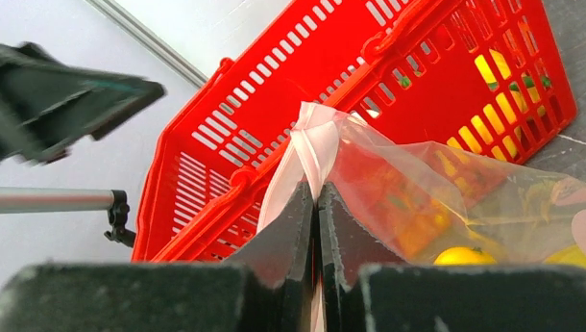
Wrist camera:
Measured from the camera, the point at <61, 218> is 83 cm away.
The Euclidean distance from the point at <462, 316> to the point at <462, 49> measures 33 cm.
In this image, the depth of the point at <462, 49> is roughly 32 cm.
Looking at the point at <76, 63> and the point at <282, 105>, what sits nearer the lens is the point at <282, 105>.
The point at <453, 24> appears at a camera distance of 30 cm.
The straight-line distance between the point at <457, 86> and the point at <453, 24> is 6 cm.
